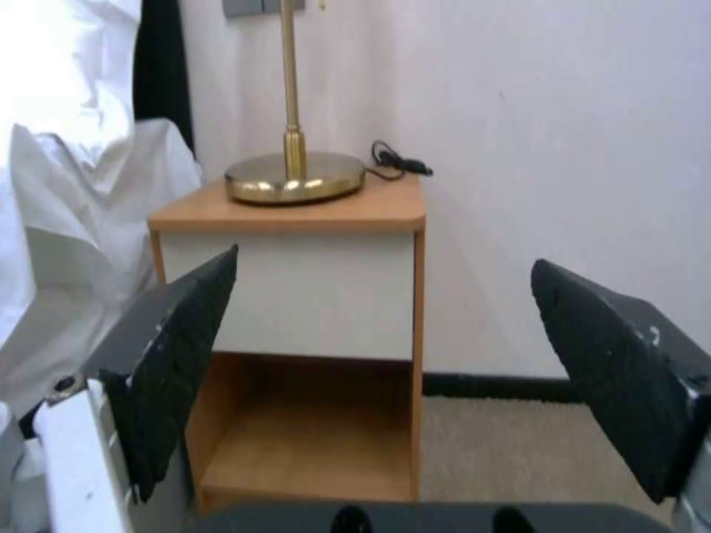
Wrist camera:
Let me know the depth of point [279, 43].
754 mm
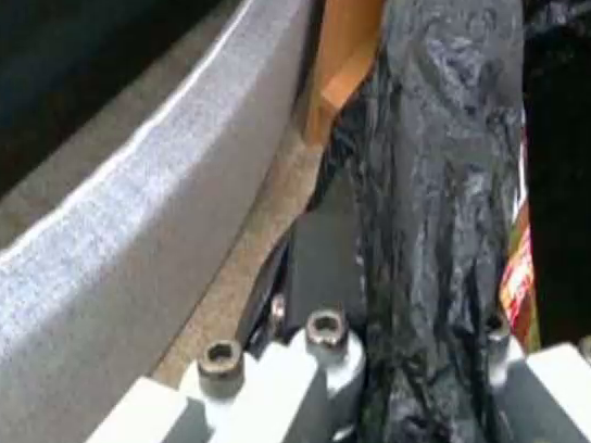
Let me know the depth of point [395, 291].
93 mm
